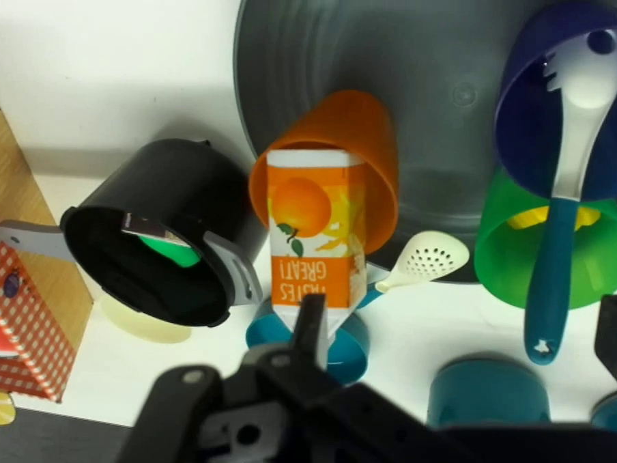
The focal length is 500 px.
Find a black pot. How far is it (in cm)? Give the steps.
Pixel: (177, 186)
Endpoints: (119, 168), (233, 304)
Span in pixels = sqrt((233 - 119)^2 + (304 - 168)^2) = 177 px
Physical span ≈ 11.0 cm
Distance = focal length * physical span / span in pixels = 500 * 11.0 / 177 = 31.1 cm
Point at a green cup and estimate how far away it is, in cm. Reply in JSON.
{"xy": [605, 241], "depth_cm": 26.1}
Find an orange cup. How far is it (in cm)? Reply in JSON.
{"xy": [347, 123], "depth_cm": 24.4}
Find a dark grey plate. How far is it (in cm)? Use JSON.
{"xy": [417, 52], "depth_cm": 27.9}
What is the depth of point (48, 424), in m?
1.06
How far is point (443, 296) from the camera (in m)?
0.41
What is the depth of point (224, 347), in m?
0.53
